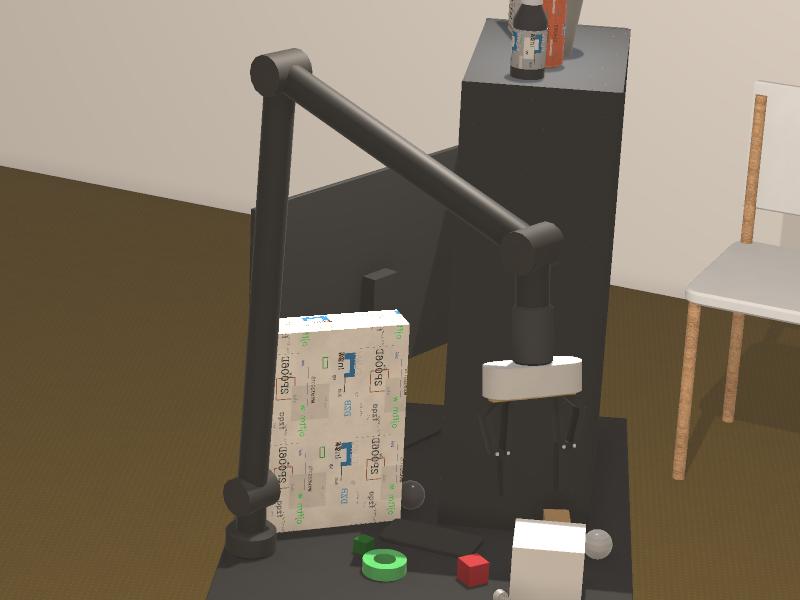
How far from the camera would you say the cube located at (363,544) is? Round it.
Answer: 3.2 meters
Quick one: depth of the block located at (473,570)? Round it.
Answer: 3.1 meters
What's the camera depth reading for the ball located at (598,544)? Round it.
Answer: 3.2 meters
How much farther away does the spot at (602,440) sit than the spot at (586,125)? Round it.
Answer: 0.5 meters
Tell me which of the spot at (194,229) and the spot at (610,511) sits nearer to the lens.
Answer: the spot at (610,511)
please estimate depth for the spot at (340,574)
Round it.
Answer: 3.1 meters
